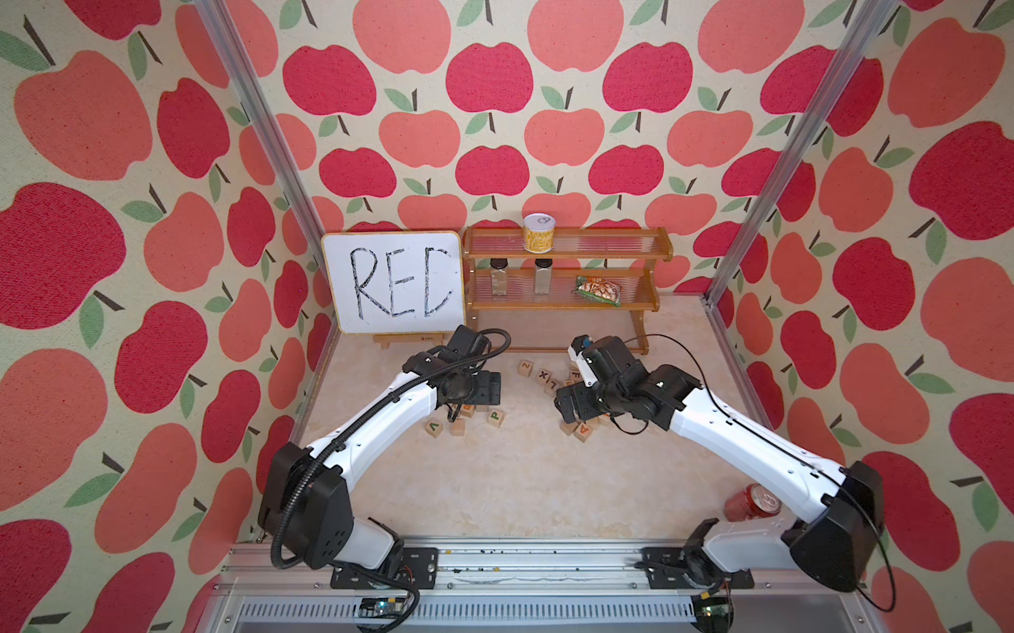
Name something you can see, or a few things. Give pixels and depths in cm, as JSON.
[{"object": "snack packet", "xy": [609, 290], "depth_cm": 95.4}, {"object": "yellow tin can", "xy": [539, 230], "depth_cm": 88.0}]
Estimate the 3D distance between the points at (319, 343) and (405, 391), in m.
0.769
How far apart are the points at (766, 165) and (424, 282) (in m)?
0.892
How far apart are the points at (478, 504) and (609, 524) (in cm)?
28.0
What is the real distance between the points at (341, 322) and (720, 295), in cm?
114.6
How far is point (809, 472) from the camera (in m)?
0.432
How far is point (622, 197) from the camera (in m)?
1.029
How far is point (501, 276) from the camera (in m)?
0.962
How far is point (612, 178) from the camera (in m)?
0.995
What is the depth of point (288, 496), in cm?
46.0
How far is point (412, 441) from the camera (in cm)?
92.2
